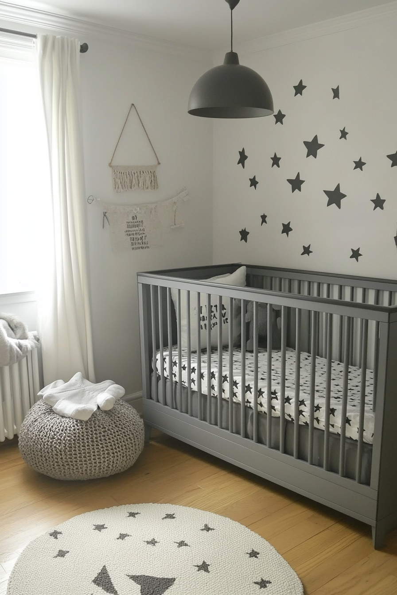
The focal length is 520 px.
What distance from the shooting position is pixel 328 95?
110 inches

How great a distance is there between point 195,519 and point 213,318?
1.12 m

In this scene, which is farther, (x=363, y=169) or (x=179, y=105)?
(x=179, y=105)

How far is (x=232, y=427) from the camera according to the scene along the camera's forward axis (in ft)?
7.95

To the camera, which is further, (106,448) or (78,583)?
(106,448)

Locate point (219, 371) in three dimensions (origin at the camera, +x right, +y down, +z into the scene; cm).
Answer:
(10, 35, 246)

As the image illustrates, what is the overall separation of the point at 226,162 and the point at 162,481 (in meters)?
2.06

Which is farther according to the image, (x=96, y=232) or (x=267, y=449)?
(x=96, y=232)

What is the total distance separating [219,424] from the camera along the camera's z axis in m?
2.48

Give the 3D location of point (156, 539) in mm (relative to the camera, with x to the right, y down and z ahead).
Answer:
(-158, 914, 1965)

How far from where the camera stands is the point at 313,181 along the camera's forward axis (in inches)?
115

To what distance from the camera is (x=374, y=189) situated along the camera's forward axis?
2.65 metres

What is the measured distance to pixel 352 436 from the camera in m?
1.96

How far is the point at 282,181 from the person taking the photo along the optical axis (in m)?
3.11

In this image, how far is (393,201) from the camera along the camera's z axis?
2.58m

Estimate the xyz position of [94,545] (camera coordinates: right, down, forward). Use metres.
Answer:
(-0.39, 0.93, 1.94)

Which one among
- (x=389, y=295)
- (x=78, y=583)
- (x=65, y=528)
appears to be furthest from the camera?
(x=389, y=295)

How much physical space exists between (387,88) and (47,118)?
169cm

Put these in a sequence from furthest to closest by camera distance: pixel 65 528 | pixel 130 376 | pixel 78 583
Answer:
pixel 130 376 → pixel 65 528 → pixel 78 583

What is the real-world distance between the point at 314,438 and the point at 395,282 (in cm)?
91

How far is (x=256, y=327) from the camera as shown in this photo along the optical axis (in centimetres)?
226

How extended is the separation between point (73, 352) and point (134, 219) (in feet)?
2.85

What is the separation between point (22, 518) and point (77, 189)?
63.4 inches
